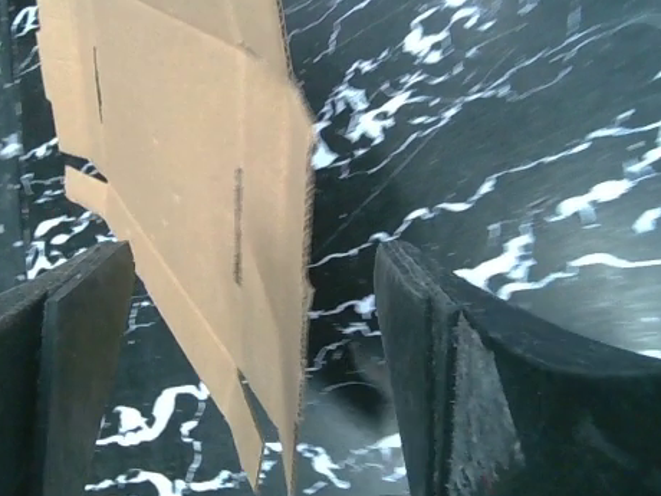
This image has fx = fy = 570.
Q1. Going 4cm along the direction the fingers point: short of the cardboard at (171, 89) still?
A1. yes

Q2. Which side would I find the cardboard on relative to my fingers, left or right? Tell me briefly.
A2. Left, judging by the image.

